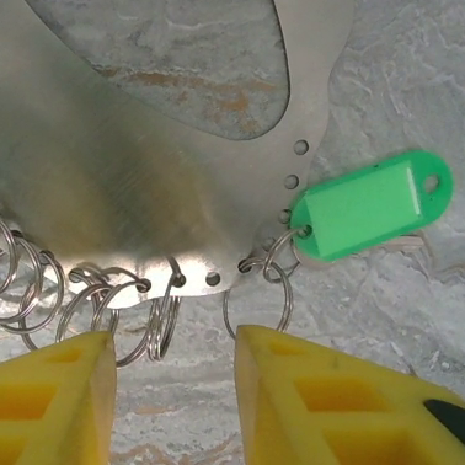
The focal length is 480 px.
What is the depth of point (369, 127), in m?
0.130
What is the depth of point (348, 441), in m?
0.059
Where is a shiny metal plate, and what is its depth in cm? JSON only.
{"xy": [84, 158], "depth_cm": 12.4}
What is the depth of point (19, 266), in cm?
12.9
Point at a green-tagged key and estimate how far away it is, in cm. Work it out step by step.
Location: (373, 204)
Opposite edges: (293, 235), (452, 176)
Span in pixels = sqrt((452 - 293)^2 + (235 - 176)^2) = 170 px
True span: about 4.9 cm
Depth = focal length * true span / span in pixels = 480 * 4.9 / 170 = 13.8 cm
